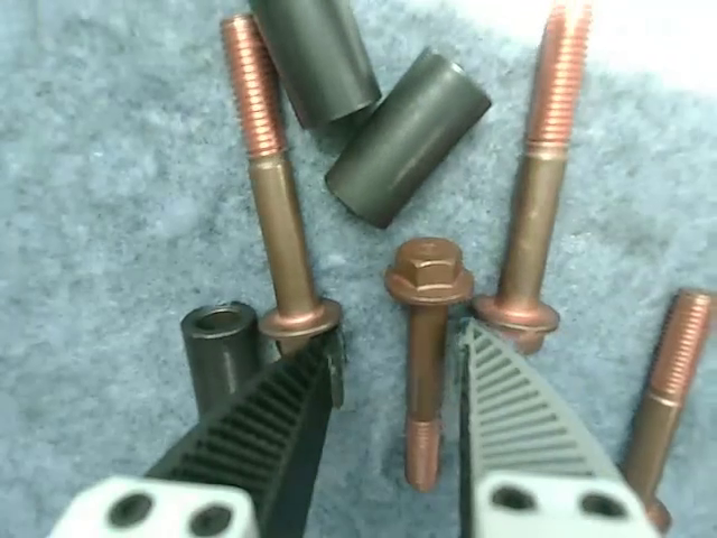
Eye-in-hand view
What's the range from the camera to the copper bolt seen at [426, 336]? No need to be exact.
12cm

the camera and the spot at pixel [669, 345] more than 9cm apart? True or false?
True

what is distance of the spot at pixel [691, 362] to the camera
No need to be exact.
13cm

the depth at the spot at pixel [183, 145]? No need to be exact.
12cm

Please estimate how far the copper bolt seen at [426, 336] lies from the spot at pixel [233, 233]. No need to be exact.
5cm

